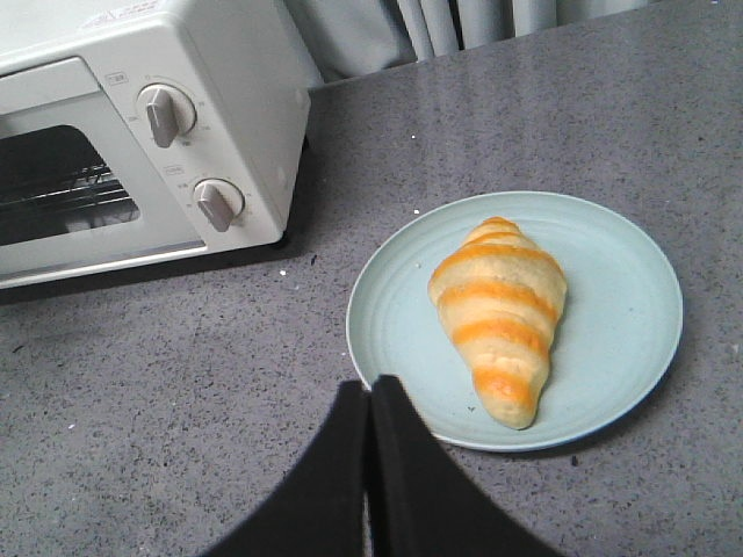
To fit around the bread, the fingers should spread 7.5 centimeters.
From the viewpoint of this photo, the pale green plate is 33.1 centimeters away.
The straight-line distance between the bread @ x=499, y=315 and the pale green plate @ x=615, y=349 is 7.3 centimeters.
